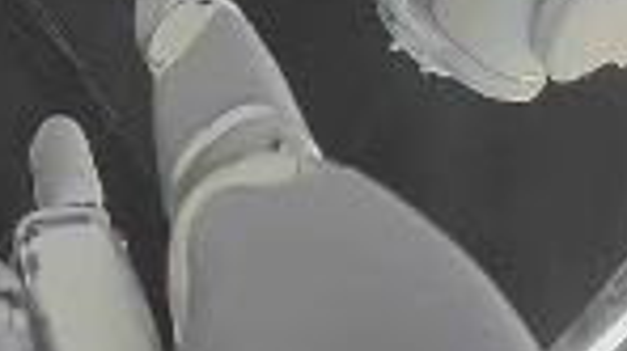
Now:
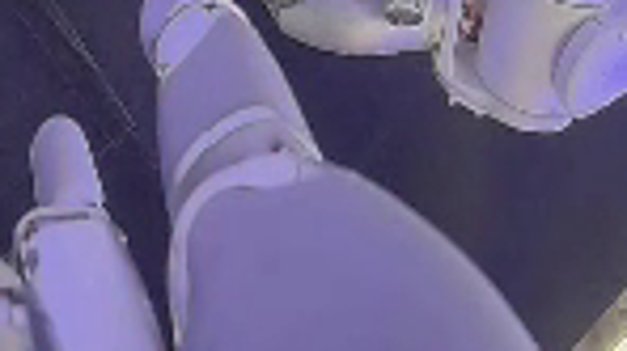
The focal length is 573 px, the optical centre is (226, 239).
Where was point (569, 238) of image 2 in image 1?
[554, 228]
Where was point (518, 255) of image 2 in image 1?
[503, 245]
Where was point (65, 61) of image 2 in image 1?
[48, 58]
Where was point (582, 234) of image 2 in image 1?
[567, 223]
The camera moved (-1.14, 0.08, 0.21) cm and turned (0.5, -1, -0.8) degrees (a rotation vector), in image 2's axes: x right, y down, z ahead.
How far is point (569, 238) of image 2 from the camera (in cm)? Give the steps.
Same point in image 1: (554, 228)
Lens distortion: too large to triangulate
Estimated depth: about 113.4 cm
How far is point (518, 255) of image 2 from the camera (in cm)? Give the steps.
Same point in image 1: (503, 245)
Lens distortion: too large to triangulate
Estimated depth: about 115.7 cm
